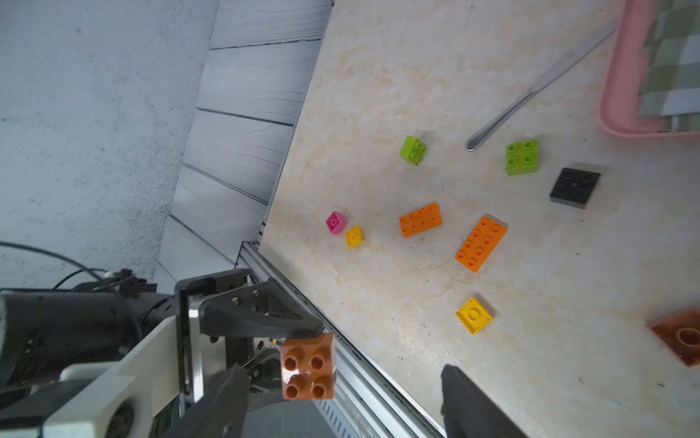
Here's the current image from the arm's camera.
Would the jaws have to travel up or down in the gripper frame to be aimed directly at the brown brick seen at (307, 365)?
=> down
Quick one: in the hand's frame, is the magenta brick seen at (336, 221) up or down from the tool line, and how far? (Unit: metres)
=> 0.113 down
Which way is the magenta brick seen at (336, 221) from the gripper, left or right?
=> left
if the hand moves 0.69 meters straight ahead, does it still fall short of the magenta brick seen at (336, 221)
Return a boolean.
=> false
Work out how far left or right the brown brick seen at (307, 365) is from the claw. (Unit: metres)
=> 0.024 to the left
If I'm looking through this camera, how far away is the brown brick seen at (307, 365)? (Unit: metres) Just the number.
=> 0.147
